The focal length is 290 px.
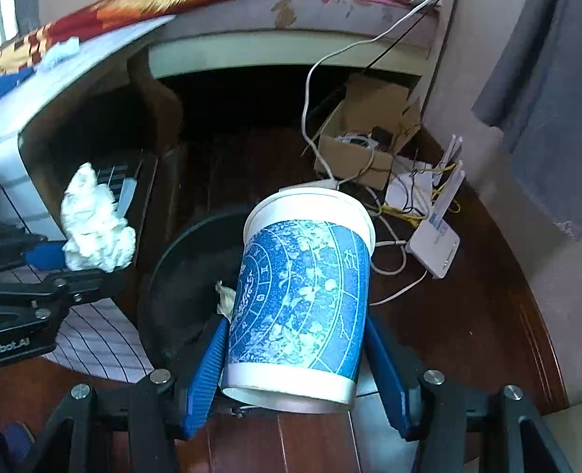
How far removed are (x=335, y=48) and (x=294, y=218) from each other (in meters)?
0.71

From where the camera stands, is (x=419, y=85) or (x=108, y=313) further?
(x=419, y=85)

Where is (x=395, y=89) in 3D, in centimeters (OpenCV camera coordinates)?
(31.4, -44.9, 74.9)

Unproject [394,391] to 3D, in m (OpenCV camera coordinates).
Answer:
(0.031, 0.046, 0.072)

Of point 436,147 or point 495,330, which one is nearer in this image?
point 495,330

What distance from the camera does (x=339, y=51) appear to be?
62.9 centimetres

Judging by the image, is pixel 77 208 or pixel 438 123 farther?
pixel 438 123

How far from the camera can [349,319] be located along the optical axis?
0.10m

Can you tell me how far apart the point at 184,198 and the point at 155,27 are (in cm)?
42.9

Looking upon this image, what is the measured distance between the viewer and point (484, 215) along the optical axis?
2.018 feet

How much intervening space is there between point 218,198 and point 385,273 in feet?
1.42

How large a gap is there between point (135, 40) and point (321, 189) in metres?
0.39

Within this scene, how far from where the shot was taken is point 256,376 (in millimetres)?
85

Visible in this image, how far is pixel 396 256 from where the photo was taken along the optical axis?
23.60 inches

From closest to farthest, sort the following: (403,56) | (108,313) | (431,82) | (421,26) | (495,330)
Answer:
(108,313) < (495,330) < (421,26) < (403,56) < (431,82)

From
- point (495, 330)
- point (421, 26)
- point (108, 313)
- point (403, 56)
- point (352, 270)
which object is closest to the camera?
point (352, 270)

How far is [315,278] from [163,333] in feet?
0.85

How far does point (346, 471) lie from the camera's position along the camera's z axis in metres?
0.34

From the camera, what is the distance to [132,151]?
684 mm

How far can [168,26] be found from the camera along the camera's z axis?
49.5 cm

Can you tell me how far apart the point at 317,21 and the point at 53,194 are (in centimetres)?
67.2

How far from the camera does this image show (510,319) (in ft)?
1.62

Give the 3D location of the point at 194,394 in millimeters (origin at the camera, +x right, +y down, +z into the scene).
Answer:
(-28, 45, 70)
